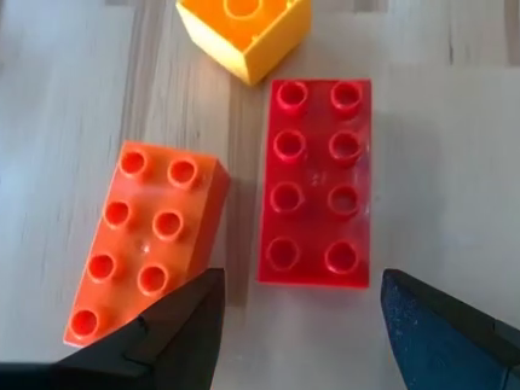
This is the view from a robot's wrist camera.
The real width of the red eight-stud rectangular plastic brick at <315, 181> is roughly 1.2in.
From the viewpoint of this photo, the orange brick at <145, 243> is 4.5in away.
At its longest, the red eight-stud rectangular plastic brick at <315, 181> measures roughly 2.4in.
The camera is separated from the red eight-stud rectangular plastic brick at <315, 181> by 4.4in.
